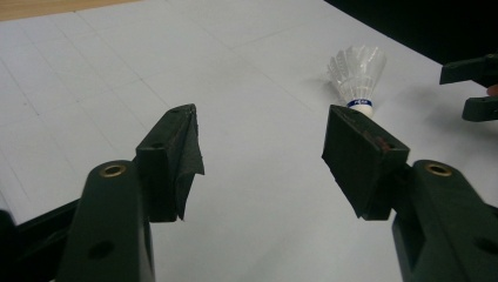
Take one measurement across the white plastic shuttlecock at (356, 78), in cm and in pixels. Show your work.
Real size ≈ 5.2 cm
Opposite edges: (328, 71), (376, 83)
Size in pixels = sqrt((376 - 328)^2 + (83 - 71)^2) = 49 px
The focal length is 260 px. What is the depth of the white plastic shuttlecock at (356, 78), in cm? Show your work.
Depth = focal length * real size / size in pixels = 260 * 5.2 / 49 = 27.6 cm
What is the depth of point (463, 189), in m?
0.067
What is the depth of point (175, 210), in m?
0.084
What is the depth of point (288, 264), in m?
0.168
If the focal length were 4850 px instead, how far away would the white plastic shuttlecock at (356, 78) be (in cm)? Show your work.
Depth = focal length * real size / size in pixels = 4850 * 5.2 / 49 = 514.7 cm
